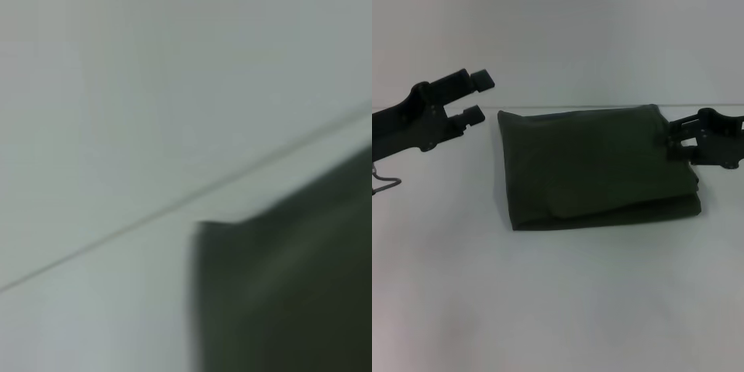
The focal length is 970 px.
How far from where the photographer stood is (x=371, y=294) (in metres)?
0.39

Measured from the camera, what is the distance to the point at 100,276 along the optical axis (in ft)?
1.85

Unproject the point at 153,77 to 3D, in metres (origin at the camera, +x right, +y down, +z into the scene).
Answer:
(-0.019, -0.063, 0.571)

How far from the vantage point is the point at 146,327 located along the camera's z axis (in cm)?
50.8

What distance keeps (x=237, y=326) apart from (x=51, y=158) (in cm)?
25.3

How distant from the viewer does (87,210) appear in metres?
0.60

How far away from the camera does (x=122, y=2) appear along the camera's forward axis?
24.60 inches

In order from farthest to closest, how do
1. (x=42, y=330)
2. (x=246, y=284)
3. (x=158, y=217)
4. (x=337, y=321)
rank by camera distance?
(x=42, y=330), (x=158, y=217), (x=246, y=284), (x=337, y=321)

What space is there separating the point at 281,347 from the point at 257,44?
0.16 metres

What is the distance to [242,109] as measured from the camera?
0.49 m

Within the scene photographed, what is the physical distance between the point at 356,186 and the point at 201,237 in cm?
10.7

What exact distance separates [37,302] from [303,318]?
0.25 m

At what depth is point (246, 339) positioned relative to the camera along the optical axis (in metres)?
0.44

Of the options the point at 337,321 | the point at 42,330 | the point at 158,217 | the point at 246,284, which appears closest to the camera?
the point at 337,321

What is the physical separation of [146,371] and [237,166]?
4.58 inches

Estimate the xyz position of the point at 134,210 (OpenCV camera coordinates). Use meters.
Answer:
(-0.030, 0.014, 0.550)

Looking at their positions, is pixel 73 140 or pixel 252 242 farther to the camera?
pixel 73 140

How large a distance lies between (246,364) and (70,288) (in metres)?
0.18

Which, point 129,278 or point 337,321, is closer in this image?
point 337,321

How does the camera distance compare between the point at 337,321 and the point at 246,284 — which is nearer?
the point at 337,321

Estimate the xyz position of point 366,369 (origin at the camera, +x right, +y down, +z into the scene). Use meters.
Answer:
(0.071, 0.072, 0.378)

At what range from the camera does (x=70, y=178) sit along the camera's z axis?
2.055 feet

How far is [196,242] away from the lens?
49.1 centimetres
